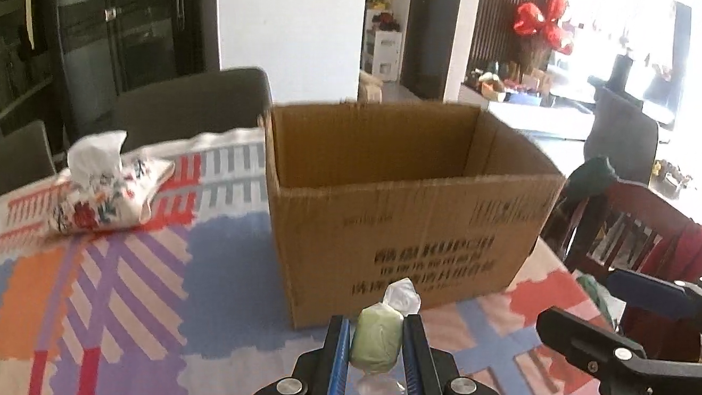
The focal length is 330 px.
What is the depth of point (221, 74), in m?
0.57
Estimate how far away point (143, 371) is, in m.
0.23
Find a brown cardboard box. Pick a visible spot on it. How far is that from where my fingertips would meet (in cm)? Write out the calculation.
Where the fingertips would meet: pixel (373, 327), depth ≈ 13.1 cm
Brown cardboard box: pixel (436, 194), depth ≈ 20.6 cm
Ahead = object depth − fingertip depth = 20.6 − 13.1 = 7.5 cm
Right of the fingertips ≈ 4.0 cm
Down from the fingertips ≈ -6.6 cm
Distance = √(ahead² + right² + down²) = √(7.5² + 4.0² + (-6.6)²) = 10.8 cm
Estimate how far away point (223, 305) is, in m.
0.29
